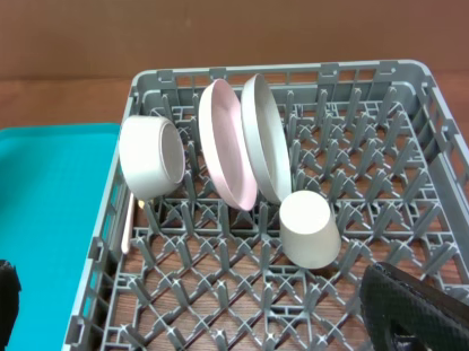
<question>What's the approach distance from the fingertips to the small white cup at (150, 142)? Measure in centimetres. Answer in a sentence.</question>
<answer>Along where the gripper points, the separation between its tips and the small white cup at (150, 142) is 34.0 cm.</answer>
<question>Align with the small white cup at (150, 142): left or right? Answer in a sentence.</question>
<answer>Measured against the claw, the small white cup at (150, 142) lies left.</answer>
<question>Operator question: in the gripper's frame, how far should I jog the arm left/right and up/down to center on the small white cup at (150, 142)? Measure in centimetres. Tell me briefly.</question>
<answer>Go 4.9 cm left and 11.2 cm down.</answer>
